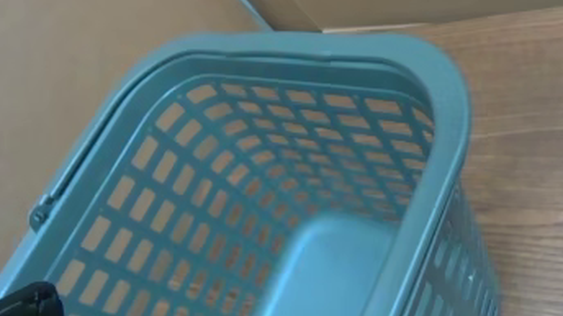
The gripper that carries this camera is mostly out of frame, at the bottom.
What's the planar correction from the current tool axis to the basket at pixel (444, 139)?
5.3cm to the right, 4.4cm down.

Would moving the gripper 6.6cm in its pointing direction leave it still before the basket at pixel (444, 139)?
Yes.

